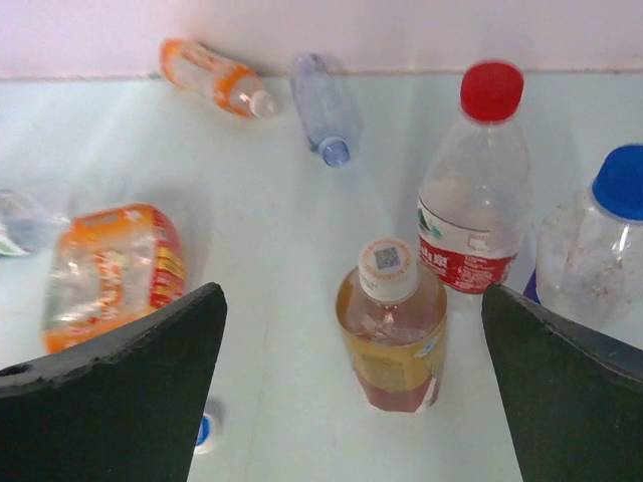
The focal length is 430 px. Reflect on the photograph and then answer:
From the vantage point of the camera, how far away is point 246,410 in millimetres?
371

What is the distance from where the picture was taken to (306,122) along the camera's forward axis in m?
0.514

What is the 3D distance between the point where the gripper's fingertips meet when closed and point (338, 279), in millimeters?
278

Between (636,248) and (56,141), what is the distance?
2.295 feet

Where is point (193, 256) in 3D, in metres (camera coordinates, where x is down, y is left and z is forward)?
(0.017, 0.136, 0.475)

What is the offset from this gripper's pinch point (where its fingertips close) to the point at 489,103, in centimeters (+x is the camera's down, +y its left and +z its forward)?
(-8.8, -7.5, 6.4)

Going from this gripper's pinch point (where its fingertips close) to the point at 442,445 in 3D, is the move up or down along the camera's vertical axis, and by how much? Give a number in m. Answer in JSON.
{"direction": "down", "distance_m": 0.140}

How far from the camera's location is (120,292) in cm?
41.6

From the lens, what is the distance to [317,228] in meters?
0.465

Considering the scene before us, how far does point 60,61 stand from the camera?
2.354ft

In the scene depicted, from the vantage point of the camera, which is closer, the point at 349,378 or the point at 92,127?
the point at 349,378

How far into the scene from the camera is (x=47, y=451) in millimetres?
69

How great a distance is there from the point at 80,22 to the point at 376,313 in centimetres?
66.8

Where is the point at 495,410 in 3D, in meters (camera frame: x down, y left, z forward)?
(0.135, -0.139, 0.333)

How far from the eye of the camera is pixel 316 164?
51.9 centimetres

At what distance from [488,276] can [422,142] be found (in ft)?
0.782

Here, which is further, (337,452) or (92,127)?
(92,127)

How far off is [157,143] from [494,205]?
0.476m

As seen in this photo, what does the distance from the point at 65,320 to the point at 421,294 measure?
0.339 meters

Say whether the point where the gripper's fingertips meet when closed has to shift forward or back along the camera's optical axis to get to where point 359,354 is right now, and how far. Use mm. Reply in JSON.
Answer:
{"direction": "forward", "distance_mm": 109}

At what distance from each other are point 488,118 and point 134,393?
203 mm

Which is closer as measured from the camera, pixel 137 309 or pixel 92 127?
pixel 137 309

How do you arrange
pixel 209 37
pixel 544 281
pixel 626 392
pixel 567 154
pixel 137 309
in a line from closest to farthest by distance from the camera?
pixel 626 392, pixel 544 281, pixel 137 309, pixel 567 154, pixel 209 37

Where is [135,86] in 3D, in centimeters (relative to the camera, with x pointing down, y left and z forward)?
(-23.6, 28.3, 68.0)

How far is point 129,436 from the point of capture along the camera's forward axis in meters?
0.091

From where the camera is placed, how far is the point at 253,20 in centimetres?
59.1

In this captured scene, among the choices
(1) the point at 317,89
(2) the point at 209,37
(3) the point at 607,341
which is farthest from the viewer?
(2) the point at 209,37
